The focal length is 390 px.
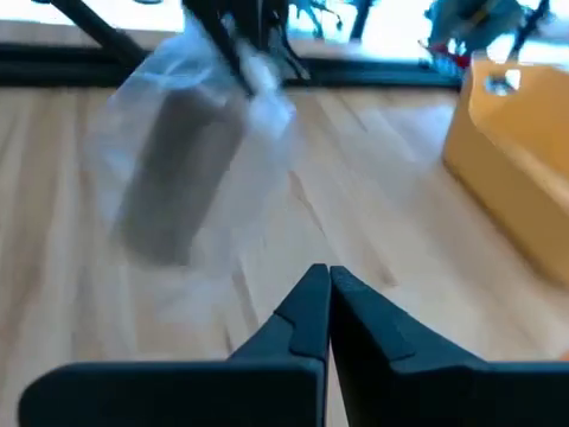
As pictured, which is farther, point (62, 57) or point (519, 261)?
point (62, 57)

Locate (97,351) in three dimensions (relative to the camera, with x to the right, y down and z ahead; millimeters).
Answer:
(-122, 90, 253)

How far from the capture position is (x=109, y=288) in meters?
0.29

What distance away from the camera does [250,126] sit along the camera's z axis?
0.18 meters

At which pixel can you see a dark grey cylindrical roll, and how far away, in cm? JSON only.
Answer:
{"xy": [183, 178], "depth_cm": 19.6}

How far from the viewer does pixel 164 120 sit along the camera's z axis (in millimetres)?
185

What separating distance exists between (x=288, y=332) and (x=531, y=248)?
1.323ft

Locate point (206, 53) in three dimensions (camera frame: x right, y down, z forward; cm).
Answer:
(-3.8, -7.9, 19.2)

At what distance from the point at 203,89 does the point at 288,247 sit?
19.1cm

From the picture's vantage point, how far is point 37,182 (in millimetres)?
346

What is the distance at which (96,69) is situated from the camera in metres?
0.47

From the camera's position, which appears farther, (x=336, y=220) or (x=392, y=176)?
(x=392, y=176)

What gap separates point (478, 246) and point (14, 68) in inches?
21.33

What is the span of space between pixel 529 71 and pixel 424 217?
10.27 inches

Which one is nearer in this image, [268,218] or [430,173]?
[268,218]

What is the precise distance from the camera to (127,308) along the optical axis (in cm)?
27.8

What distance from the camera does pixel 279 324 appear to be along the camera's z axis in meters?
0.07

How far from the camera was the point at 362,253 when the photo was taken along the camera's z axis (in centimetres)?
35.4
